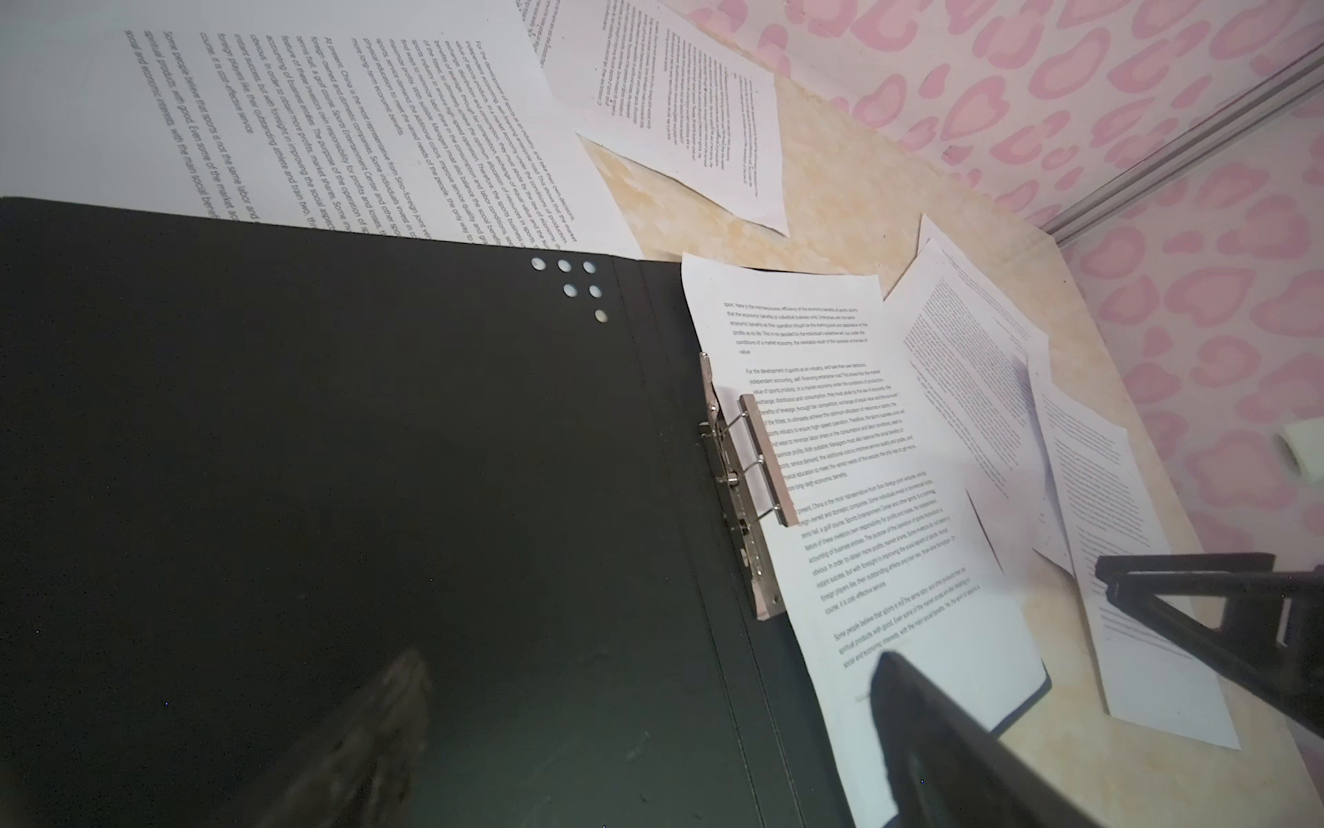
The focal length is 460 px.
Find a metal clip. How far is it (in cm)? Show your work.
Position in the image: (719, 446)
Edges: (718, 491), (781, 471)
Size in the image = sqrt((781 - 718)^2 + (491 - 471)^2) = 66 px
Actual size: about 3.4 cm
Depth = focal length * actual size / size in the image = 460 * 3.4 / 66 = 23.7 cm
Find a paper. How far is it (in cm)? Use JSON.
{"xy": [664, 96], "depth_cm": 36.5}
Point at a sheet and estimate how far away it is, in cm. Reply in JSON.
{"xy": [889, 579], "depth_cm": 28.1}
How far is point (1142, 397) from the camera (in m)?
0.63
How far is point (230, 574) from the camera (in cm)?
14.9
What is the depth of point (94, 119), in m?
0.18
